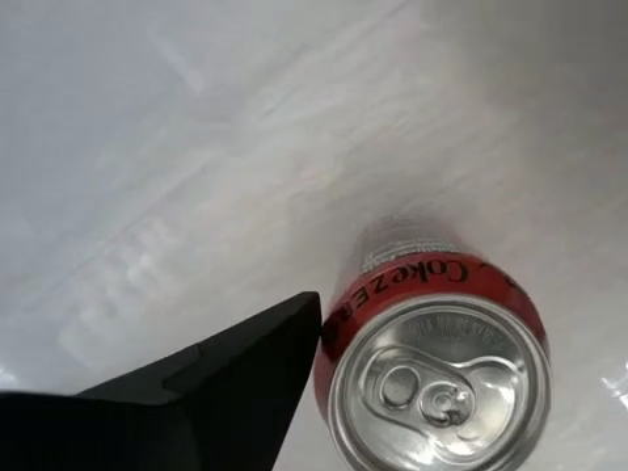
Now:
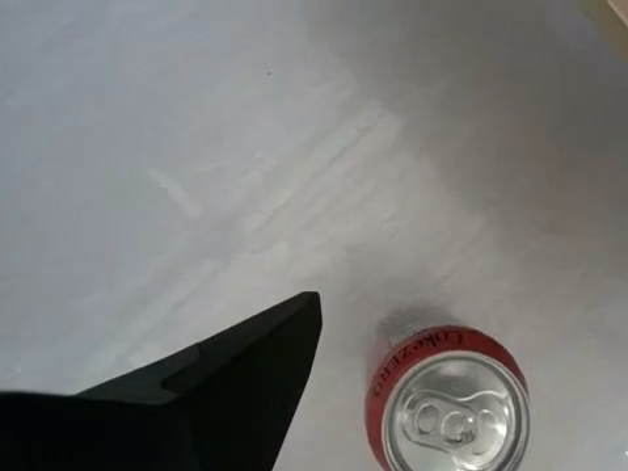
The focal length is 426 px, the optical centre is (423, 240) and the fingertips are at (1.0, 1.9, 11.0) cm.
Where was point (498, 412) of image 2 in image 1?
[504, 385]
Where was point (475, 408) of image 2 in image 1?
[471, 379]
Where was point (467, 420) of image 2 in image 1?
[457, 395]
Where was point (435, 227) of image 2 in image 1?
[450, 127]
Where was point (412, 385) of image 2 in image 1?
[382, 335]
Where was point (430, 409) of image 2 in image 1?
[405, 374]
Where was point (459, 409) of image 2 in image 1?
[448, 379]
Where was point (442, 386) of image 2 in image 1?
[427, 342]
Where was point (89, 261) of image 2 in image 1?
out of view
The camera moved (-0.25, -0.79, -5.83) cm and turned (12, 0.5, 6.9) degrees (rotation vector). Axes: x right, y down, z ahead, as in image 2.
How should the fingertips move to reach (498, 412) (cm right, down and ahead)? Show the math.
In image 1: (504, 385)
Lens distortion: small
Corrected for the turn = (504, 385) rotated by (-12, -0.5, -6.9) degrees = (532, 481)
Parallax in y = 481 - 412 = 69 px
Pixels from centre = 481 - 240 = 241 px
Depth = (focal length * move down - pixels from centre * move ahead) / parallax = (426 * (-0.79) - 241 * (-5.83)) / 69 = (-336.54 - (-1405.03)) / 69 = 1068.49 / 69 = 15.5 cm
Right of the camera = (x - centre x) * depth / focal length = (498 - 423) * 15.5 / 426 = 2.7 cm
Down from the camera = (y - centre y) * depth / focal length = (412 - 240) * 15.5 / 426 = 6.3 cm
From the fingertips = (right, down, depth) - fingertips = (2.7, 6.3, 15.5) - (1.0, 1.9, 11.0) = (1.7, 4.4, 4.5) cm
Between the fingers? no
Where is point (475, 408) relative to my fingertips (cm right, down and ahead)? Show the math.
In image 1: (471, 379)
Lens distortion: small
Corrected for the turn = (471, 379) rotated by (-12, -0.5, -6.9) degrees = (495, 479)
Parallax in y = 479 - 408 = 71 px
Pixels from centre = 479 - 240 = 239 px
Depth = (focal length * move down - pixels from centre * move ahead) / parallax = (426 * (-0.79) - 239 * (-5.83)) / 71 = (-336.54 - (-1393.37)) / 71 = 1056.83 / 71 = 14.9 cm
Right of the camera = (x - centre x) * depth / focal length = (475 - 423) * 14.9 / 426 = 1.8 cm
Down from the camera = (y - centre y) * depth / focal length = (408 - 240) * 14.9 / 426 = 5.9 cm
From the fingertips = (right, down, depth) - fingertips = (1.8, 5.9, 14.9) - (1.0, 1.9, 11.0) = (0.8, 4.0, 3.9) cm
Between the fingers? no
